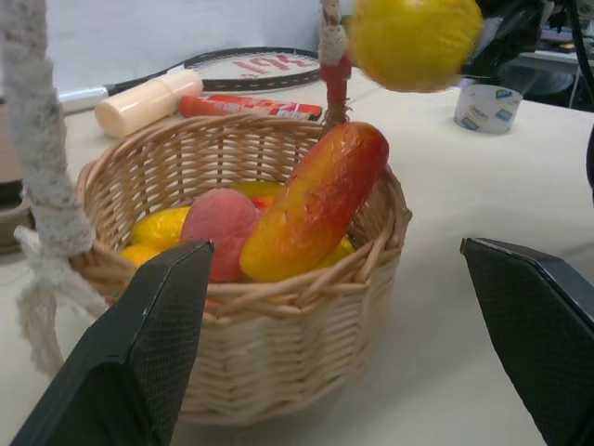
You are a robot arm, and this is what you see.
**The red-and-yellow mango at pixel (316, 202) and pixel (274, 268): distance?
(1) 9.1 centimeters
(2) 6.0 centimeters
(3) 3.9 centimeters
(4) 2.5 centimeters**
3

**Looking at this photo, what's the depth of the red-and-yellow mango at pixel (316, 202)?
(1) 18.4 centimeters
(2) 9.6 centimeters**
1

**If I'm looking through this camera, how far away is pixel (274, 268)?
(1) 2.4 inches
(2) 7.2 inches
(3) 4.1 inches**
2

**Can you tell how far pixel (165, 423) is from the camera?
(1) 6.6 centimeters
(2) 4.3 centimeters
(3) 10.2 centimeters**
1

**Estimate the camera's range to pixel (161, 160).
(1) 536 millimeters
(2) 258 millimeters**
2

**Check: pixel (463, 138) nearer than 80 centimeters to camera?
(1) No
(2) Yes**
2

